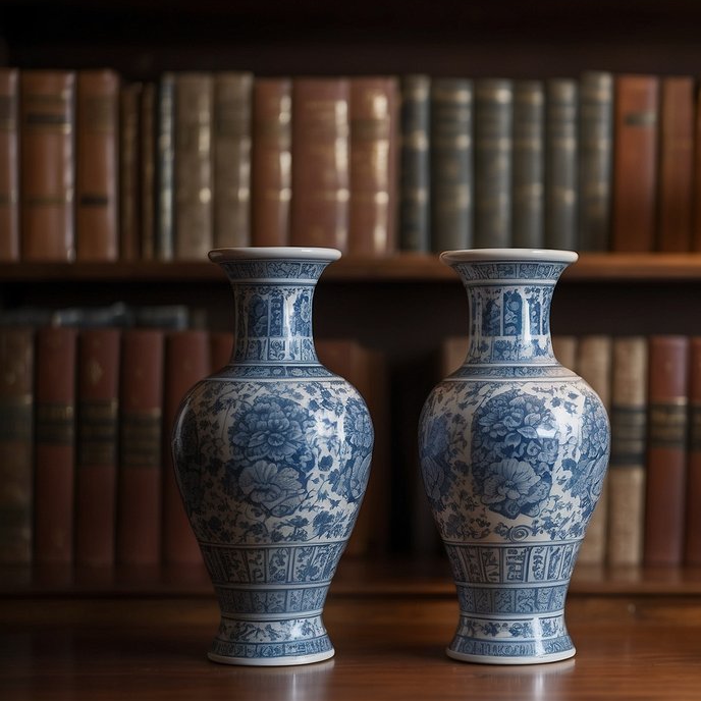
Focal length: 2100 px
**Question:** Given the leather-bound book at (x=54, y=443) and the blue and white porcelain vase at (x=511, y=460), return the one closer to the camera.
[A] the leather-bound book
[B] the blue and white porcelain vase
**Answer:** B

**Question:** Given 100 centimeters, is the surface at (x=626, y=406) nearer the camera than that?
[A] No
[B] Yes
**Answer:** A

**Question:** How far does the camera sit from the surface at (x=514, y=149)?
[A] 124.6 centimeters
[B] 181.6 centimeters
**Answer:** B

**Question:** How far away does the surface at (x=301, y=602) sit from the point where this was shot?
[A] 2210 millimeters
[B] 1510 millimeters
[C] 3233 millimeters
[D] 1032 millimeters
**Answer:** B

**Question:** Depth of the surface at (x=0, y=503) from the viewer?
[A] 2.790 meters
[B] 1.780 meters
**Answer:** B

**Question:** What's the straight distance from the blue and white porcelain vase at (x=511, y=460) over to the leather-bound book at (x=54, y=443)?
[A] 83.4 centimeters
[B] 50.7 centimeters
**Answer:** B

